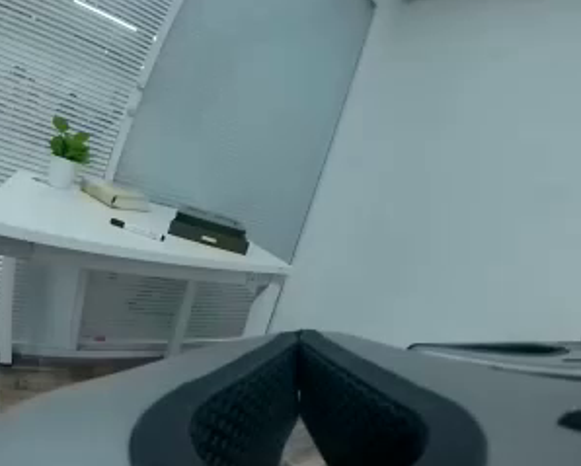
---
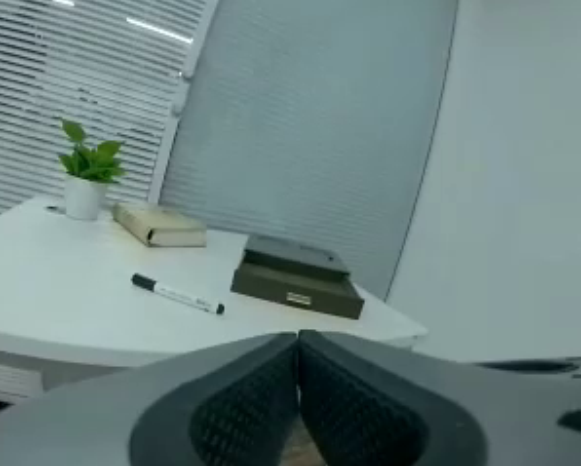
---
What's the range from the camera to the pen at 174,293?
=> ~0.405 metres
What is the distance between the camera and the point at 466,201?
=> ~1.164 metres
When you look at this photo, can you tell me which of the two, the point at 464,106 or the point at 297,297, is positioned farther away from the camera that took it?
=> the point at 464,106
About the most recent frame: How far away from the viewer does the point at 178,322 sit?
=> ~0.350 metres
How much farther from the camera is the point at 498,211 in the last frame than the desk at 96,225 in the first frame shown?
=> 0.453 metres
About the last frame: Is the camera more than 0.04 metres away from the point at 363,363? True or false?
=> true
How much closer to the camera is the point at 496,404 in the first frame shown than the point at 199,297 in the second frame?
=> 0.352 metres
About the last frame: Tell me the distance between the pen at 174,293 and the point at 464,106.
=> ~1.465 metres
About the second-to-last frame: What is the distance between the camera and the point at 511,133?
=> ~1.201 metres
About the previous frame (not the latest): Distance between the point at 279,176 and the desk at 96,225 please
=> ~1.031 metres
